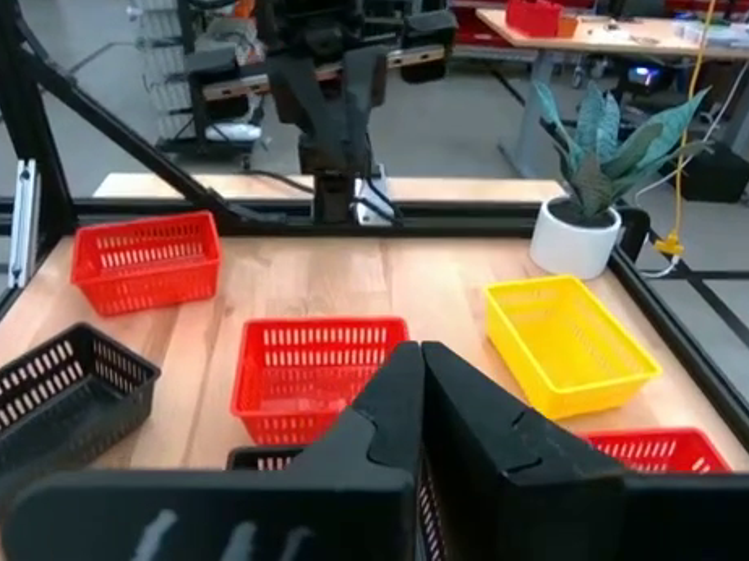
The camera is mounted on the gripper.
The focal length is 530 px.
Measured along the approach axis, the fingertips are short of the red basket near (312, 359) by 35 centimetres.
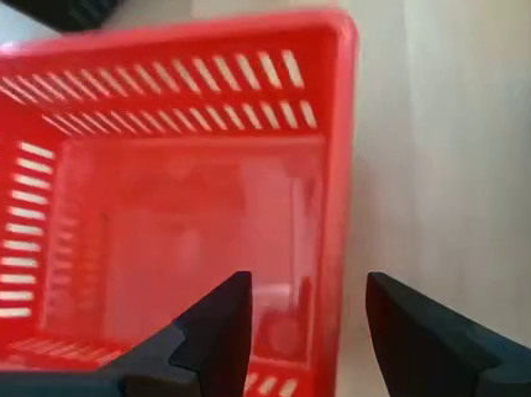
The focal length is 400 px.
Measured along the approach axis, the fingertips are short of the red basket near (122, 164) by 8 centimetres.
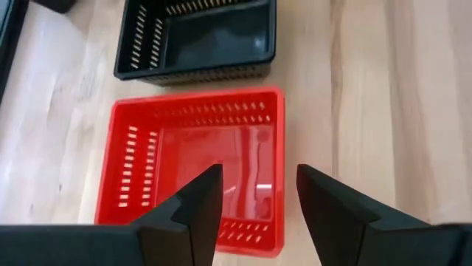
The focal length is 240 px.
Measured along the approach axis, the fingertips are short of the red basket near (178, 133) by 14 centimetres.
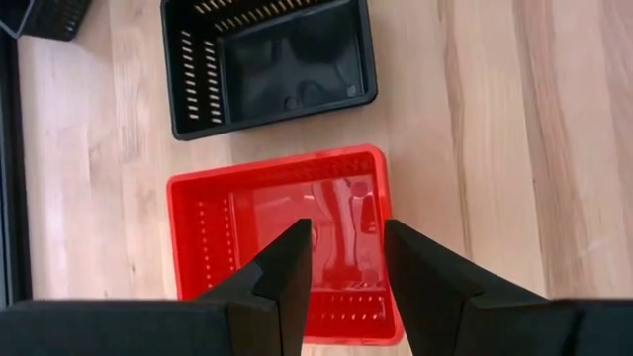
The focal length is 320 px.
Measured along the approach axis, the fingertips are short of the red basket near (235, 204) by 15 centimetres.
